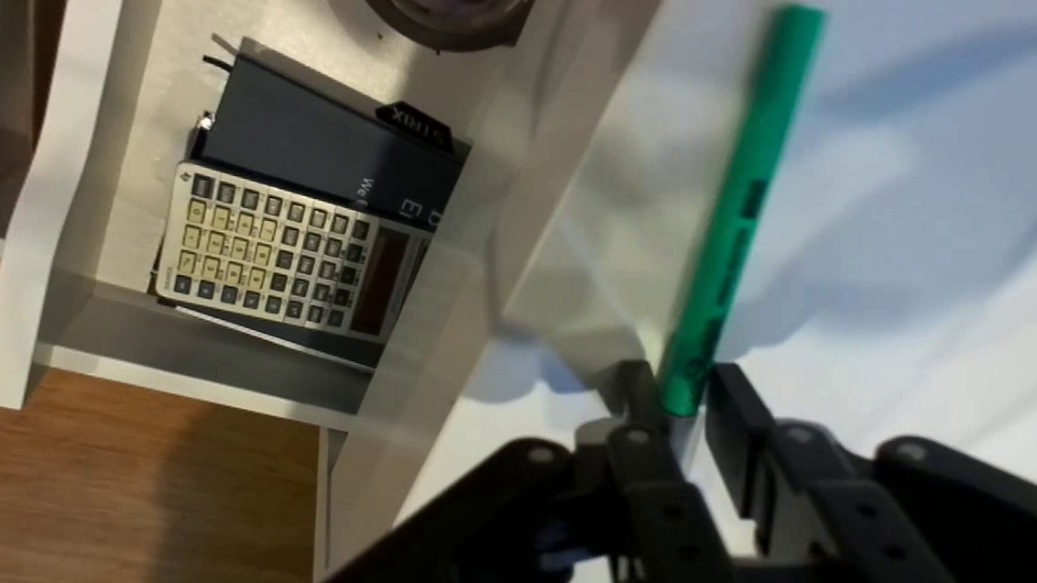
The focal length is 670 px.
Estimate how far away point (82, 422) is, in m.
0.894
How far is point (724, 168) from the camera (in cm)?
14.7
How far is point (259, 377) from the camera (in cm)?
36.2
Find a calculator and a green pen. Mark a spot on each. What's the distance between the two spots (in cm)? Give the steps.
Calculator: pixel (276, 255), depth ≈ 33.8 cm
Green pen: pixel (780, 60), depth ≈ 13.6 cm
Offset across the image ≈ 18.8 cm
Depth offset = 33.8 - 13.6 = 20.2 cm
Total distance = √(offset across the image² + depth offset²) = √(18.8² + 20.2²) = 27.6 cm
